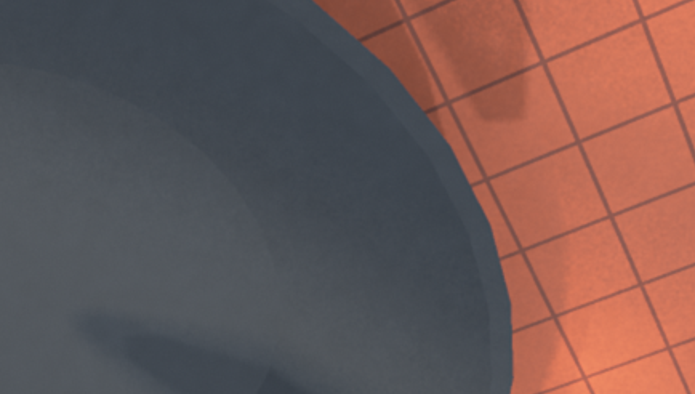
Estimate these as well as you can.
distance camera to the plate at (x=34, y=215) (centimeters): 15.6
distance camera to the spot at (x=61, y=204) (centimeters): 15.5
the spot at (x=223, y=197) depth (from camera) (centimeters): 15.5
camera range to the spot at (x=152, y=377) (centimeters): 17.3
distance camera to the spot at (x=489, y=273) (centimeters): 14.1
